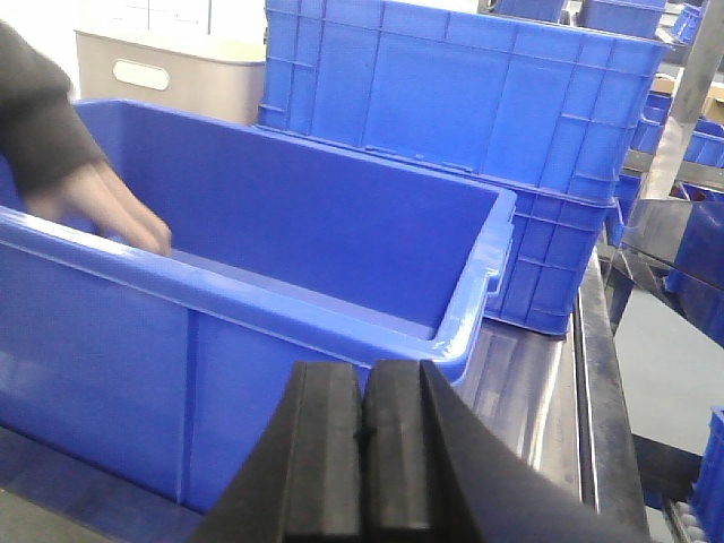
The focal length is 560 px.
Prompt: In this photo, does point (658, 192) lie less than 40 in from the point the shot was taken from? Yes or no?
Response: Yes

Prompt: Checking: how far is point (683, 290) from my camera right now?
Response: Around 31.0 in

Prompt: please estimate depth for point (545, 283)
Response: Around 25.1 in

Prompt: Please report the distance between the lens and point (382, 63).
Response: Around 23.9 in

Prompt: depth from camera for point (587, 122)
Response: Around 22.3 in

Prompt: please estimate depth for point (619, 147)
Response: Around 22.4 in

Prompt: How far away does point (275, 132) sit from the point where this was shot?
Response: Around 24.2 in

